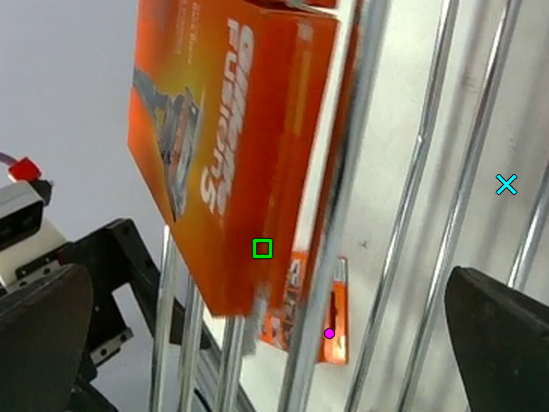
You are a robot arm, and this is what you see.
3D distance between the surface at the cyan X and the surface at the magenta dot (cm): 23.6
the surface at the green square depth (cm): 19.0
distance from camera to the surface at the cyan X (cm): 36.1
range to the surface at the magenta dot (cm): 53.7
